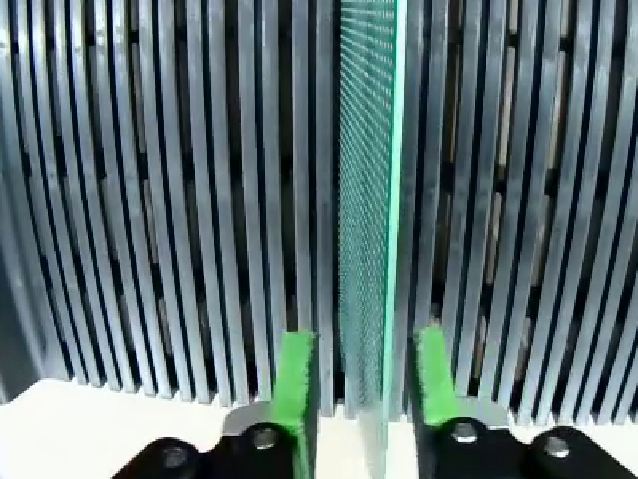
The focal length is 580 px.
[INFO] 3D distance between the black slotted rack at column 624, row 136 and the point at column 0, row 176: 8 inches
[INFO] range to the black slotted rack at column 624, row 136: 6 inches
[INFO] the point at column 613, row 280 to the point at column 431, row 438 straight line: 4 inches
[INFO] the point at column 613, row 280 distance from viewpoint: 7 inches
